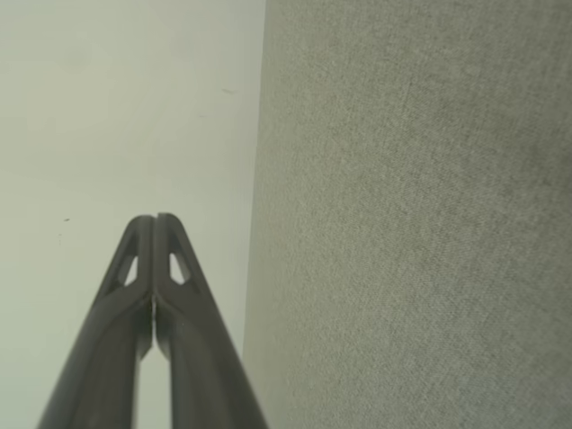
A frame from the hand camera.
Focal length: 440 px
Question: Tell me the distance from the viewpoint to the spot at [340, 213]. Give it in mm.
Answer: Its depth is about 281 mm.

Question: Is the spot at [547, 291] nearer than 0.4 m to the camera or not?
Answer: yep

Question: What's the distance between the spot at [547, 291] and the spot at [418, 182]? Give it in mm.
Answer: My estimate is 69 mm.

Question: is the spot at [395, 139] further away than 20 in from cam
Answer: nope

